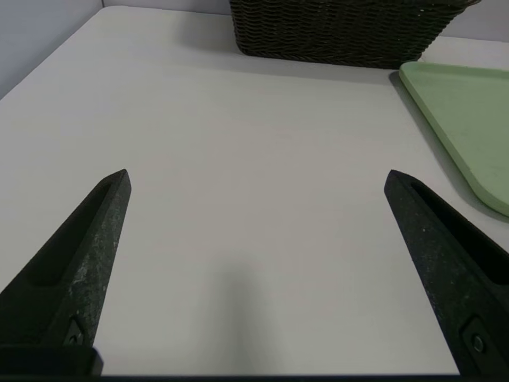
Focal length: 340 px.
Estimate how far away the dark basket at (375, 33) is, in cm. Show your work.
Real size ≈ 23.9 cm
Edges: (235, 34), (438, 34)
Size in the image = 438 − 235 = 203 px
Depth = focal length × real size ÷ size in the image = 340 × 23.9 ÷ 203 = 40.0 cm
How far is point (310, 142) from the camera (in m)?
0.315
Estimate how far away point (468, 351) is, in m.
0.077
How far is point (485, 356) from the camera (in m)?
0.071
